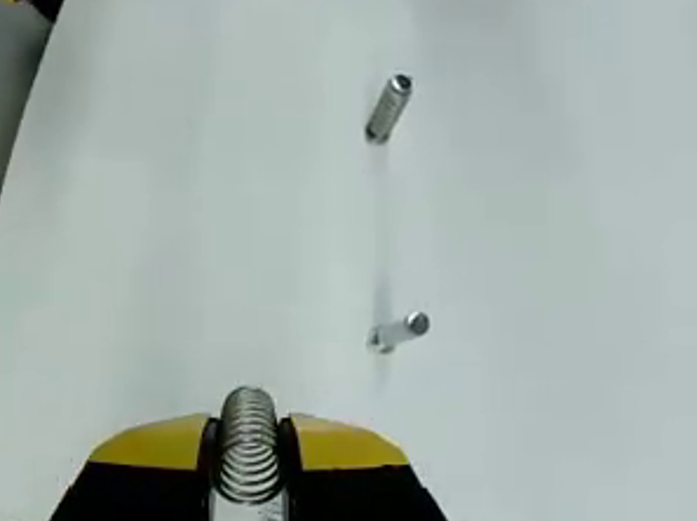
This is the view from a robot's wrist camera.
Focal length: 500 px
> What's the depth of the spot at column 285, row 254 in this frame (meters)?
0.279
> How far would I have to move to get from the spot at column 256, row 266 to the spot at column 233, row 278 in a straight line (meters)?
0.015
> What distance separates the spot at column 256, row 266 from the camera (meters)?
0.274
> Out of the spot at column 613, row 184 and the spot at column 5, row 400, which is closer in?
spot at column 5, row 400
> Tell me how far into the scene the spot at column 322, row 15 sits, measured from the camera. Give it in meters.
0.336
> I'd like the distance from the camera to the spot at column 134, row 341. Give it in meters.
0.246
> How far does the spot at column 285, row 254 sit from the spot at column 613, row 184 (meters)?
0.263
